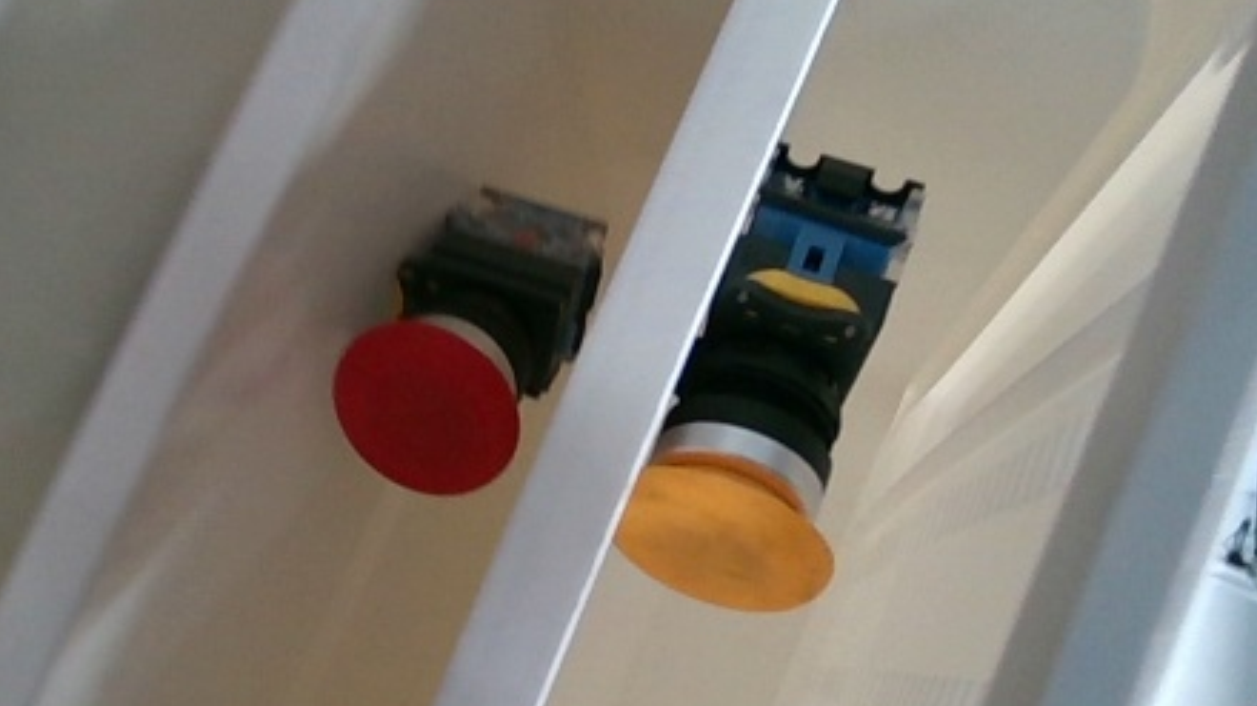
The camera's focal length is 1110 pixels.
Input: Using only one horizontal arrow key, which one, left or right, walks a crosshair from the orange-capped button at pixel x=732, y=533 onto the red button at pixel x=429, y=404?
A. left B. right
Output: A
Input: If this photo were mirrored left-to-right, would the orange-capped button at pixel x=732, y=533 appear on the left or right of the red button at pixel x=429, y=404?
A. right B. left
Output: B
